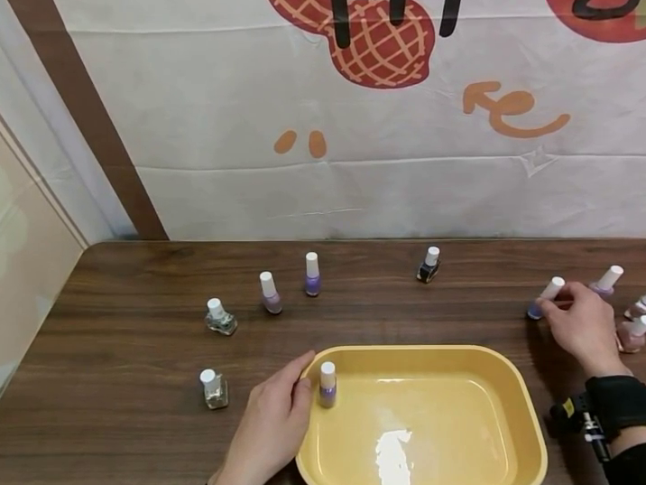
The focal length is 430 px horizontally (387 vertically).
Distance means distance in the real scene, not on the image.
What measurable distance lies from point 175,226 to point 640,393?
2.067ft

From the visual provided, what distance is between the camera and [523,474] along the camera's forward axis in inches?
18.03

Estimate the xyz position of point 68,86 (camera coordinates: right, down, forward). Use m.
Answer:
(-0.291, -0.199, 0.499)

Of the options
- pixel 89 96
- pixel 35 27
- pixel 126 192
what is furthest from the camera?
pixel 126 192

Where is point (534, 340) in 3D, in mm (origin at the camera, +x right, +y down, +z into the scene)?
(282, 145, 575)

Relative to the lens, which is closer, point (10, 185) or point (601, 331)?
point (601, 331)

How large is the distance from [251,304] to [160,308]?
0.415 ft

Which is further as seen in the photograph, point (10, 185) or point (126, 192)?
point (126, 192)

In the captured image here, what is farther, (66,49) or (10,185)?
(10,185)

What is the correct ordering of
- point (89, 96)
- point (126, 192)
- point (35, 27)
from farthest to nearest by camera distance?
point (126, 192)
point (89, 96)
point (35, 27)

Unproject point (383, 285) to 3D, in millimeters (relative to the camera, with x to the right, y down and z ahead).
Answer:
(91, 70, 650)

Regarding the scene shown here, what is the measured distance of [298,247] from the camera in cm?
71.7

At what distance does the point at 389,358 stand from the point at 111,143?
0.466 m

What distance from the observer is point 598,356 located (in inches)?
17.56

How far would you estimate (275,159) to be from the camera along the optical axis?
57.0 centimetres

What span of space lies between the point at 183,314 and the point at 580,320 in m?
0.502

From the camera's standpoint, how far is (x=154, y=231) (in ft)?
2.323

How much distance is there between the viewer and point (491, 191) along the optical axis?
644 mm

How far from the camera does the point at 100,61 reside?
46.4cm

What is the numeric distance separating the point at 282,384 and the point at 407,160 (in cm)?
36.3

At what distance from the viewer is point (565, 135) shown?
55.8 cm

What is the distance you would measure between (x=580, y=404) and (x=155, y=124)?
1.912 ft

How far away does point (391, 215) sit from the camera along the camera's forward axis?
2.274 feet
